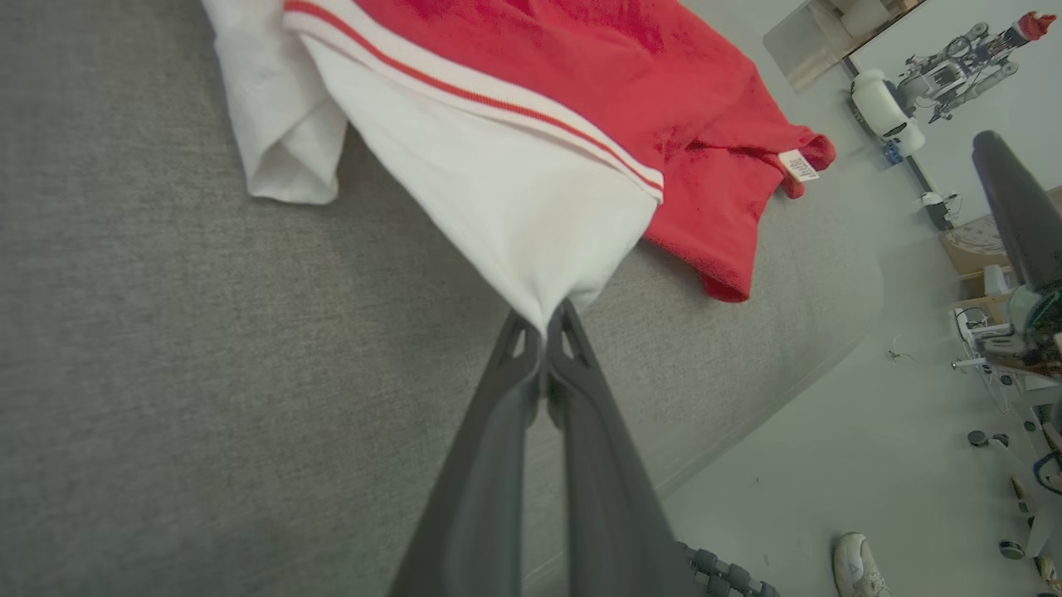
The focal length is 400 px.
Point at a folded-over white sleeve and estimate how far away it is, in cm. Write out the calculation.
Location: (289, 121)
Opposite edges: (228, 110), (324, 87)
Apparent size = √((324 - 228)² + (110 - 87)²) = 99 px
Real size ≈ 2.5 cm
Depth = focal length · real size / apparent size = 400 · 2.5 / 99 = 10.1 cm
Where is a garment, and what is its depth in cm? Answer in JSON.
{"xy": [614, 73], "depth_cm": 20.6}
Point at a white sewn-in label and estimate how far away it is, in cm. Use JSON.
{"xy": [794, 162], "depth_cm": 31.8}
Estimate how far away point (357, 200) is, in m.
0.132
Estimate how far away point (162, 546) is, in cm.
8.9
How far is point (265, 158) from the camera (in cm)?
10.8
